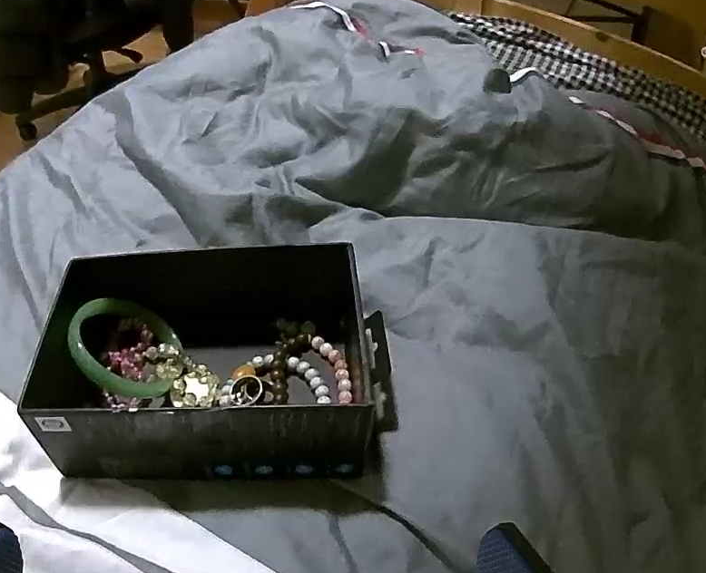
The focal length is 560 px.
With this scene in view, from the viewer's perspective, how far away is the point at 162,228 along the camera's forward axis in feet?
1.360

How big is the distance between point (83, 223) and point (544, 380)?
1.160 ft

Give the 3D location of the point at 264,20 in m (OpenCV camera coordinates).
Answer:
(-0.079, -0.278, 0.531)

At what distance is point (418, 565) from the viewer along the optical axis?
0.254 meters

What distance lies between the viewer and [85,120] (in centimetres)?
48.4

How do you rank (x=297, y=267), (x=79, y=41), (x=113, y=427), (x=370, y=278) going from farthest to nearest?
(x=79, y=41), (x=370, y=278), (x=297, y=267), (x=113, y=427)

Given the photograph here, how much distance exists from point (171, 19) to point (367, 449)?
55.39 inches

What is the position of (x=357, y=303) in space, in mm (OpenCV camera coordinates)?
(3, 9, 296)

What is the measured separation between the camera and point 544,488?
0.929 feet

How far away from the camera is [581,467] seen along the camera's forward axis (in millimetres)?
293

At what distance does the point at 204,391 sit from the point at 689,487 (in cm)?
30.9

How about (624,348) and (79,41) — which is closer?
(624,348)

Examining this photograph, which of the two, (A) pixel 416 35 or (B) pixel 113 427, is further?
(A) pixel 416 35

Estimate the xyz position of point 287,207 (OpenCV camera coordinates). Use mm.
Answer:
(-45, -57, 396)

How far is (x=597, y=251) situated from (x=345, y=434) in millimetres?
248

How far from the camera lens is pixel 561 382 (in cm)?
33.0

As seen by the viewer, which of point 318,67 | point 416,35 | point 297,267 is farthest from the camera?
point 416,35

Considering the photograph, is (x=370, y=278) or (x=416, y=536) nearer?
(x=416, y=536)

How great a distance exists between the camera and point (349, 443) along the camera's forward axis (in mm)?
268

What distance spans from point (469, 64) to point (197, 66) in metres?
0.252

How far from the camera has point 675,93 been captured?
72.2 centimetres

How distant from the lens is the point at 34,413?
0.233 m

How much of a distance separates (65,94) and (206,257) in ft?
5.115
